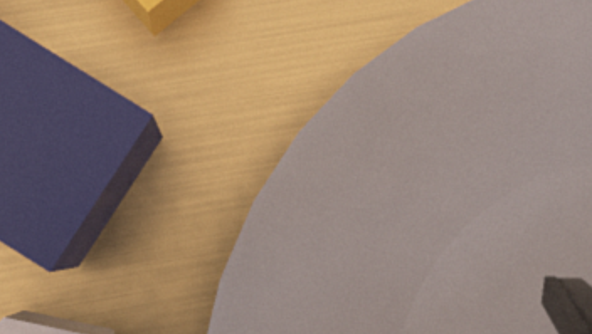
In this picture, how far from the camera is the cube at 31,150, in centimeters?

17cm.

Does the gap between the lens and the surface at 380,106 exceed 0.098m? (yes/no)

Yes.

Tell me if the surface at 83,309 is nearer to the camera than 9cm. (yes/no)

No.

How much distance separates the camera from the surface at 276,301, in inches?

8in.

